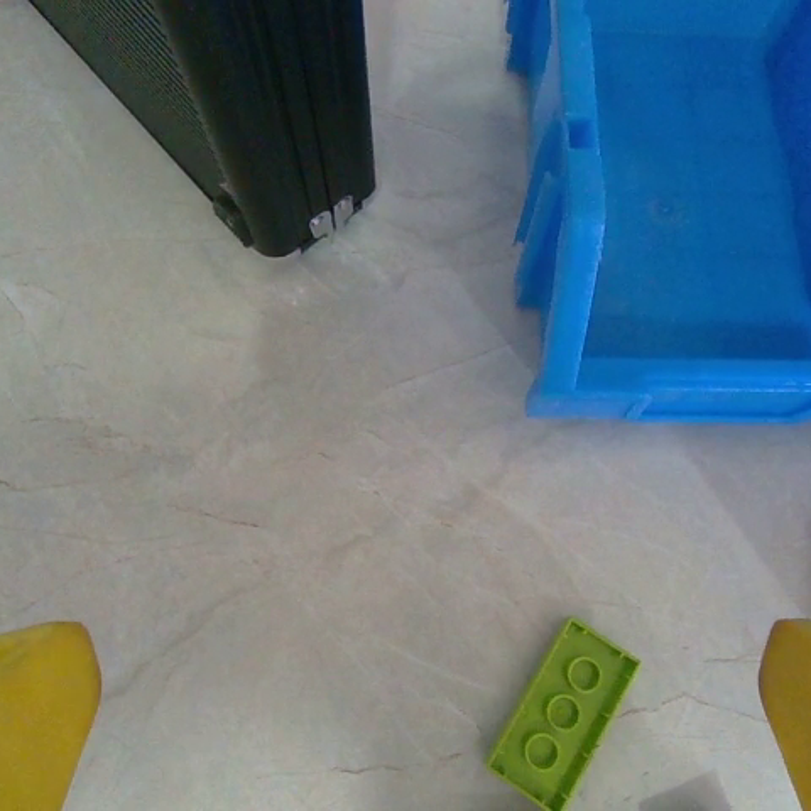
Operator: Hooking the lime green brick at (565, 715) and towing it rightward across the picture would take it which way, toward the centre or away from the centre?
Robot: away from the centre
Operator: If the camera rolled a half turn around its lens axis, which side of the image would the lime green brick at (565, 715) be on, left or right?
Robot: left
